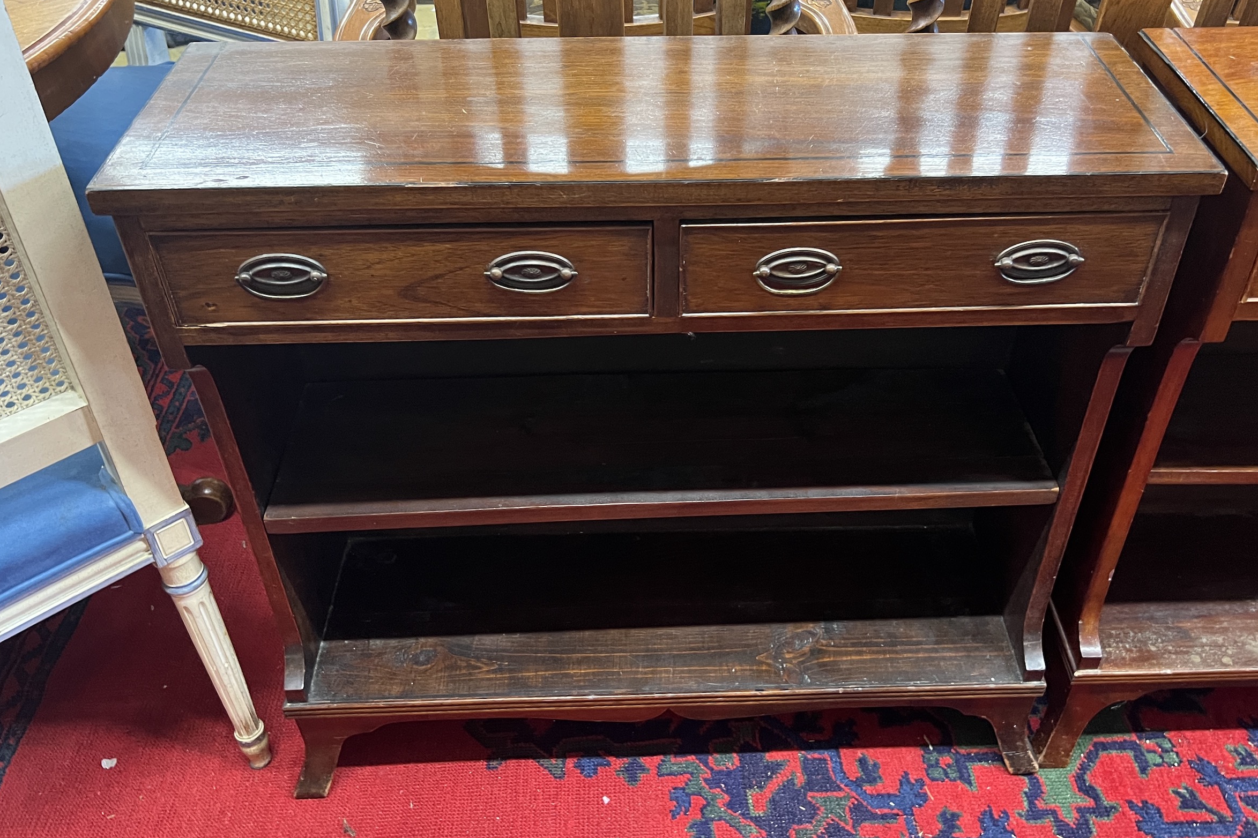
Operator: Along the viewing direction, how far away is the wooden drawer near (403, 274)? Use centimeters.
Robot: 102.9
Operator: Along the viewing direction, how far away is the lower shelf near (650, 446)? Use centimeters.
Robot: 127.5
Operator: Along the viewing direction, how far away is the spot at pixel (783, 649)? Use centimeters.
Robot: 136.1
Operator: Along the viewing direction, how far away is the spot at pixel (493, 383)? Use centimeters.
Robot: 136.2
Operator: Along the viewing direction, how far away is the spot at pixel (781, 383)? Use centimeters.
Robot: 137.0
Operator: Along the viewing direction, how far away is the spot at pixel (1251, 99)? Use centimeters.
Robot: 109.2
